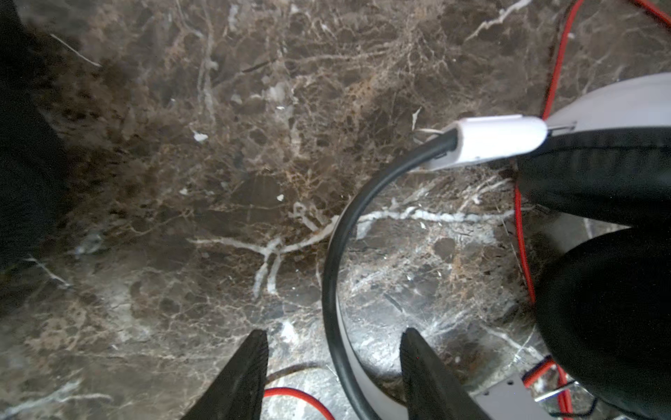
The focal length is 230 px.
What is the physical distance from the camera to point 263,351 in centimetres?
8.4

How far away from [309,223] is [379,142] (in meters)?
0.067

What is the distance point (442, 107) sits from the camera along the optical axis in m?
0.161

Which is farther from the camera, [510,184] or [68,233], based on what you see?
[510,184]

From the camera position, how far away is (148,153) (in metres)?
0.134

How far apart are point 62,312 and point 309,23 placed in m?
0.209

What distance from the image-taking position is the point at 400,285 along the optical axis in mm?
154

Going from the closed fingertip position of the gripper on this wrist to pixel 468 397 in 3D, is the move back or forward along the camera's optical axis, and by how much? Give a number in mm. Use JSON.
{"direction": "back", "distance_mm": 33}

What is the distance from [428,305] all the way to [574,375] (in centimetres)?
8.0

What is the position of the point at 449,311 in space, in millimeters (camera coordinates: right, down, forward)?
(79, 64, 158)

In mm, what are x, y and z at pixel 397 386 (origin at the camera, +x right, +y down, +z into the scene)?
(42, 107, 152)

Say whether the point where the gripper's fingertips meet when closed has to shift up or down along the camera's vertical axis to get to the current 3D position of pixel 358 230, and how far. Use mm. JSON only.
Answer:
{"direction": "up", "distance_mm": 38}

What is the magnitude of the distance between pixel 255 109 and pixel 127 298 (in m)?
0.124

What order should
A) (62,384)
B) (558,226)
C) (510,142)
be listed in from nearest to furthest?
(510,142) < (62,384) < (558,226)

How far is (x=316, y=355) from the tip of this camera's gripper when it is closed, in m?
0.062

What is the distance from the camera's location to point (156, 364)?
13.2cm

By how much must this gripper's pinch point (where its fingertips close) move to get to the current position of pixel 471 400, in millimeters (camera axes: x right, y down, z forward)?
(36, -5, -34)

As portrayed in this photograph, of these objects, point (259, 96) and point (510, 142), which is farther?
point (259, 96)

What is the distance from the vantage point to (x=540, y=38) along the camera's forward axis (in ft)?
0.569

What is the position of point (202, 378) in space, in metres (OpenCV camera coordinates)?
(-0.075, 0.091, 0.135)

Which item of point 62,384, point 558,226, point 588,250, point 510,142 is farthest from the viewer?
point 558,226

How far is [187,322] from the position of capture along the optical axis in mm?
135

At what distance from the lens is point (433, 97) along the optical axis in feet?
0.524

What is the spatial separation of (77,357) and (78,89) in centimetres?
13.7

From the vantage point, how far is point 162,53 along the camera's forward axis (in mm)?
136

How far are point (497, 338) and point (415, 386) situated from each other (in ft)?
0.419

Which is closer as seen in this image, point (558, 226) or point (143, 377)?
point (143, 377)
